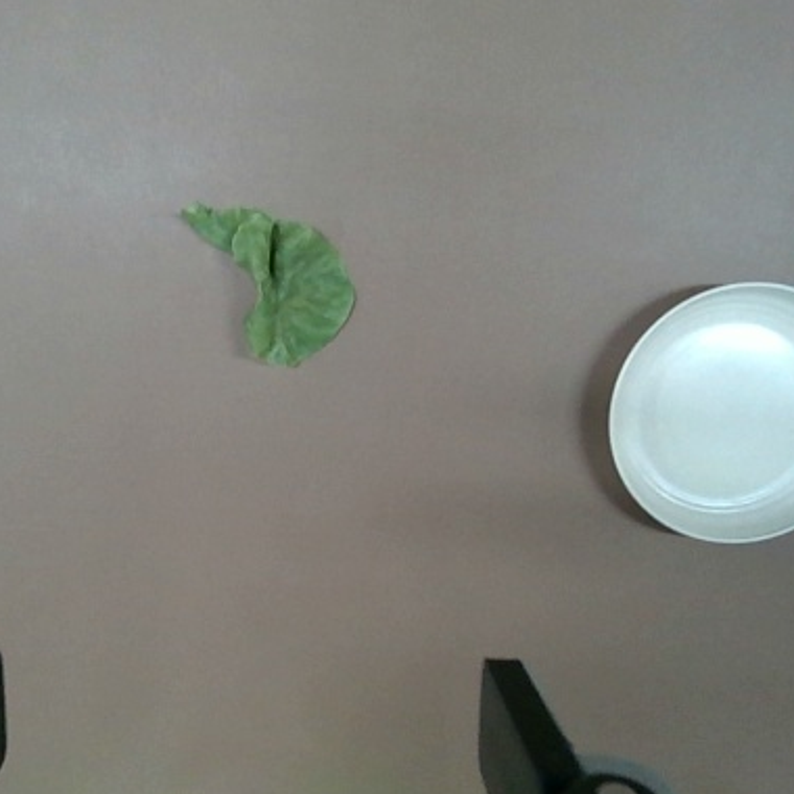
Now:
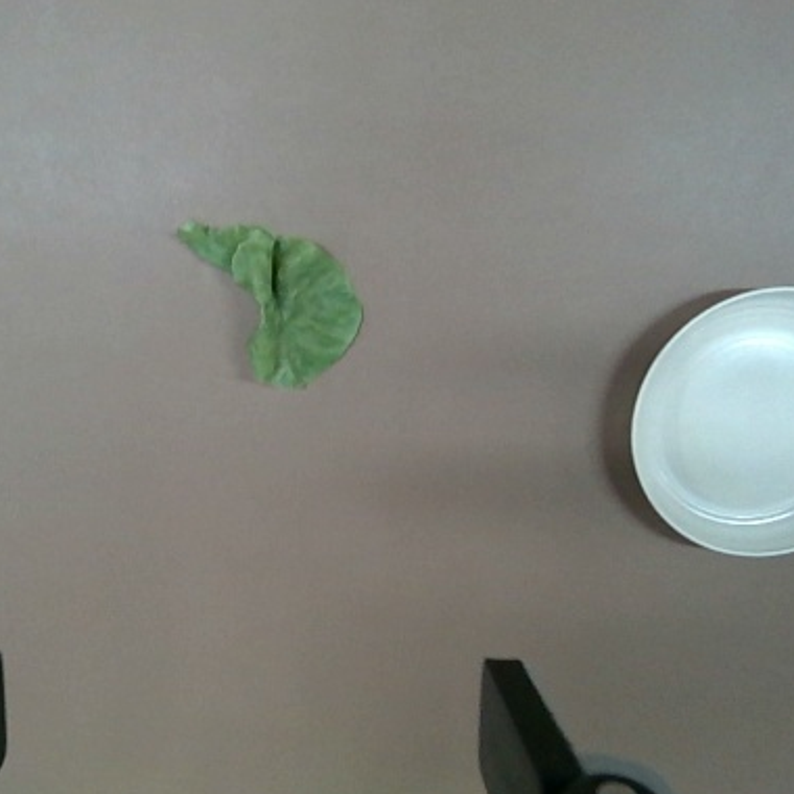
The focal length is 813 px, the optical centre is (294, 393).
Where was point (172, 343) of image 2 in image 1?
[173, 320]
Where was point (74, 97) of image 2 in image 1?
[88, 82]
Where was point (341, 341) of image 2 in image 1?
[334, 322]
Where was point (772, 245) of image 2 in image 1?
[748, 243]
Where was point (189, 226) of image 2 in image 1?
[192, 208]
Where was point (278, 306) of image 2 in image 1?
[275, 286]
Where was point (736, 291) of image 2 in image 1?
[713, 285]
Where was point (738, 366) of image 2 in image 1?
[714, 358]
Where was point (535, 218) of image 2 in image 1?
[523, 210]
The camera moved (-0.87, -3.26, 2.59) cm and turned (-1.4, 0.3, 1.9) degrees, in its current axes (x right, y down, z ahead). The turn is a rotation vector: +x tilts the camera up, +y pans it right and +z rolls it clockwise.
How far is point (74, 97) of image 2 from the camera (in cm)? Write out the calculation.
Same point in image 1: (88, 82)
Lens distortion: small
Without the rotation = (88, 82) rotated by (1.4, -0.3, -1.9) degrees = (71, 66)
Disparity in y = 66 - 97 = -31 px
Pixels from centre = 66 - 393 = -327 px
Depth = (focal length * move down - pixels from centre * move ahead) / disparity = (813 * (-3.26) - (-327) * 2.59) / (-31) = (-2650.38 - (-846.93)) / (-31) = -1803.45 / (-31) = 58.2 cm
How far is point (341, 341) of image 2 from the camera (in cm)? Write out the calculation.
Same point in image 1: (334, 322)
Lens distortion: small
Without the rotation = (334, 322) rotated by (1.4, -0.3, -1.9) degrees = (327, 301)
Disparity in y = 301 - 341 = -40 px
Pixels from centre = 301 - 393 = -92 px
Depth = (focal length * move down - pixels from centre * move ahead) / disparity = (813 * (-3.26) - (-92) * 2.59) / (-40) = (-2650.38 - (-238.28)) / (-40) = -2412.1 / (-40) = 60.3 cm
